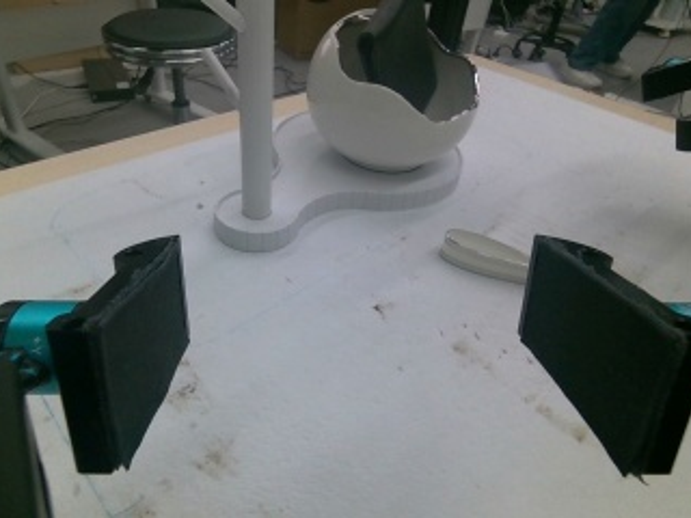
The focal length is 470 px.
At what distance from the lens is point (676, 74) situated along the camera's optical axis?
0.37 m

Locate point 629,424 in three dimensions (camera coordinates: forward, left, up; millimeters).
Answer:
(77, -45, -26)

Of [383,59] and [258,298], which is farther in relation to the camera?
[383,59]

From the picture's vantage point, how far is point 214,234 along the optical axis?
32.0 centimetres

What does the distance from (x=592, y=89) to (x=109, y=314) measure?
304.5cm

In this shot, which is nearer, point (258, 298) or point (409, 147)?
point (258, 298)

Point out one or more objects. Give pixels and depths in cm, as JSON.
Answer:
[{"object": "post", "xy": [258, 108], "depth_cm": 27.1}]

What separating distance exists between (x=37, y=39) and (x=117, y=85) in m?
0.48

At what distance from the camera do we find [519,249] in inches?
13.88

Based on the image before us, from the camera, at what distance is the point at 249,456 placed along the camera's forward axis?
0.20 metres

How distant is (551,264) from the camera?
0.10 meters

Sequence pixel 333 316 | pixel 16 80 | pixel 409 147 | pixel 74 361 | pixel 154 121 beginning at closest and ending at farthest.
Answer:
pixel 74 361 → pixel 333 316 → pixel 409 147 → pixel 154 121 → pixel 16 80

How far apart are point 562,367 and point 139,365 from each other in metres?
0.08

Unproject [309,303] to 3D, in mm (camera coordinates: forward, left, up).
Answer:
(281, 22, -27)

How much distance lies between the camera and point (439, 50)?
405 mm

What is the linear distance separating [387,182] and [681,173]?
12.60 inches

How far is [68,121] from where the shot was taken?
175.5 centimetres

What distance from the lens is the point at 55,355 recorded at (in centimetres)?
6.4
